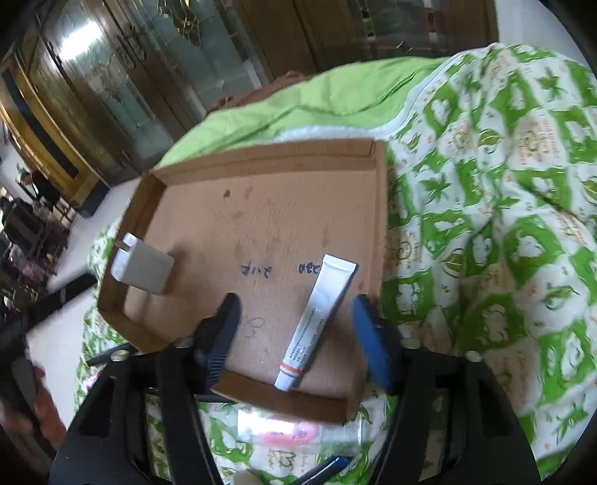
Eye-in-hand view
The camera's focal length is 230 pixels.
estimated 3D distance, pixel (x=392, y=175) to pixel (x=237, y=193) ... 15 centimeters
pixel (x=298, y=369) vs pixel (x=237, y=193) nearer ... Pixel (x=298, y=369)
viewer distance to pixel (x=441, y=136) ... 16 centimeters
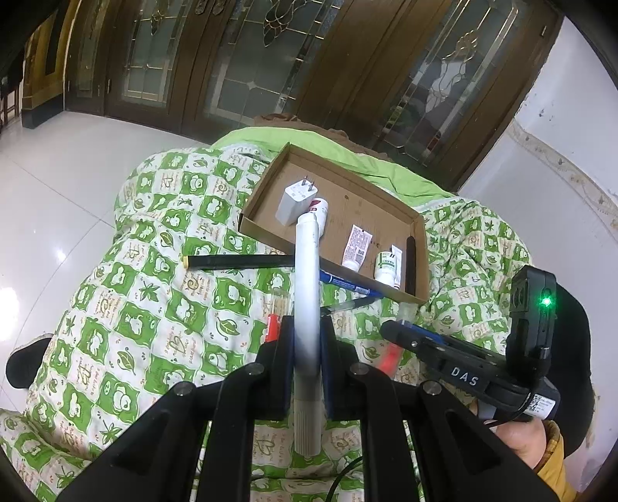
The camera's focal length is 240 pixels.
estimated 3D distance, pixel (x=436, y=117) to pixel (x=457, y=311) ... 103 centimeters
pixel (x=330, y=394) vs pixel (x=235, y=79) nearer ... Pixel (x=330, y=394)
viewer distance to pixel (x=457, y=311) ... 32 centimeters
